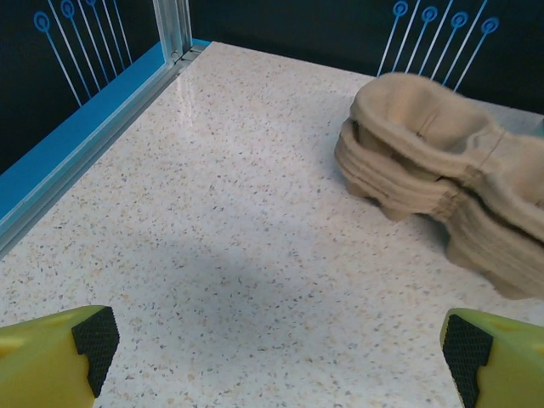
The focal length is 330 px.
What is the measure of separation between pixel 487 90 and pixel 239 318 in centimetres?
46.3

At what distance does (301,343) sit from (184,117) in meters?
0.279

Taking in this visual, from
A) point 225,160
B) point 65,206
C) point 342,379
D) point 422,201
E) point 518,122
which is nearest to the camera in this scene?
point 342,379

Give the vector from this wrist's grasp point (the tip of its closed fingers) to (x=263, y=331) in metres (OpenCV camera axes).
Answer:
(-0.008, 0.057, 0.142)

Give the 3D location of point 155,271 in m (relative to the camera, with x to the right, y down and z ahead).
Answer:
(-0.091, 0.054, 0.259)

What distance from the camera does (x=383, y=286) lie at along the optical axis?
265 mm

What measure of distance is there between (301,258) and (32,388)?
0.223m

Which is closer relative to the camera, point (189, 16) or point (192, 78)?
point (192, 78)

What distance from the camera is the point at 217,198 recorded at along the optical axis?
311mm

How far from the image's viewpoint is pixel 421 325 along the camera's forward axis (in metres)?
0.247

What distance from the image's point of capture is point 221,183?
0.323m

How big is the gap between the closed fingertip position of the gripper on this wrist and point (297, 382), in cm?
14.9

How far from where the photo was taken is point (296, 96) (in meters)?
0.429

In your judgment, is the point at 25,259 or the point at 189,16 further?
the point at 189,16

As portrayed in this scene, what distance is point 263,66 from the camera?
1.544ft

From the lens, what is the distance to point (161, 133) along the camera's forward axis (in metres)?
0.365

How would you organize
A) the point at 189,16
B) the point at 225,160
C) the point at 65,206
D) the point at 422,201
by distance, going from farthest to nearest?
the point at 189,16 → the point at 225,160 → the point at 65,206 → the point at 422,201

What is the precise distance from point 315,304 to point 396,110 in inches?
7.15

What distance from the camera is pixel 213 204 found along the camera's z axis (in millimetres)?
306

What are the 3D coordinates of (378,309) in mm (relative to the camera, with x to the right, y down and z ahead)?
(82, 81, 252)

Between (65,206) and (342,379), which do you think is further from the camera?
(65,206)

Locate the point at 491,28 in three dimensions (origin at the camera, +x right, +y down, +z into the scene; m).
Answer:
(0.274, -0.218, 0.408)

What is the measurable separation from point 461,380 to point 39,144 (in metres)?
0.418

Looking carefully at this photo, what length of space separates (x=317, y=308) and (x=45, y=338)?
203 millimetres

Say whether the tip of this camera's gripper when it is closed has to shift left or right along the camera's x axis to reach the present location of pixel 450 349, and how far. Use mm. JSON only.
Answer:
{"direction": "right", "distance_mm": 47}

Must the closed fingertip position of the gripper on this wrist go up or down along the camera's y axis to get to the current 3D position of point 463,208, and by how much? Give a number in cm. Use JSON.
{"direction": "up", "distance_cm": 3.1}

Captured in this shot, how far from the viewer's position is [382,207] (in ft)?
1.014
